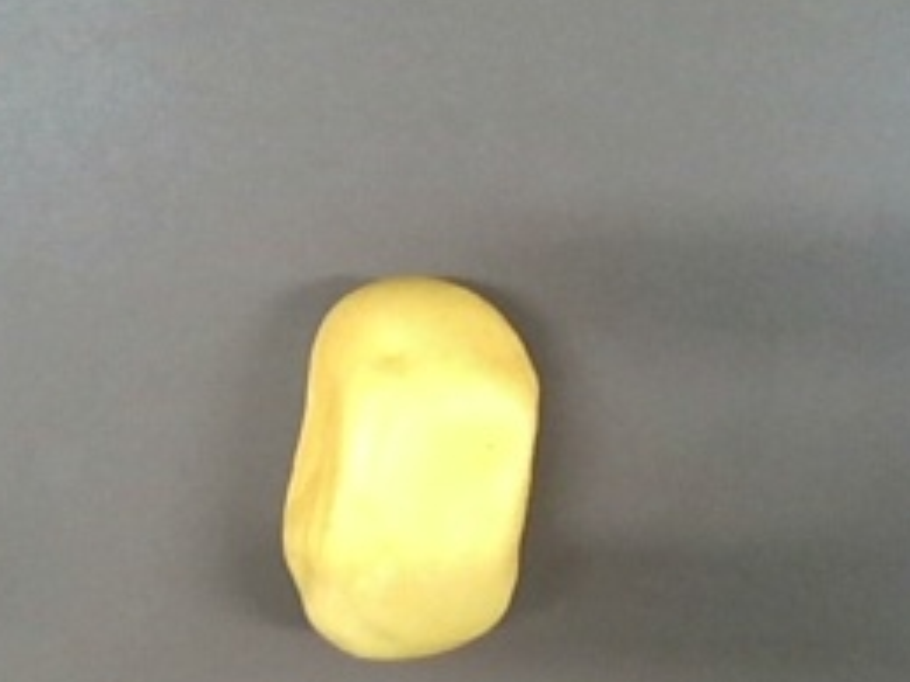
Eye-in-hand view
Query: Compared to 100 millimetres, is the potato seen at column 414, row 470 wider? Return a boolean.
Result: False
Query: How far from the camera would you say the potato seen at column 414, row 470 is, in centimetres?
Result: Depth: 30.3 centimetres.
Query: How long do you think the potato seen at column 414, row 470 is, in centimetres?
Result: 8.9 centimetres.
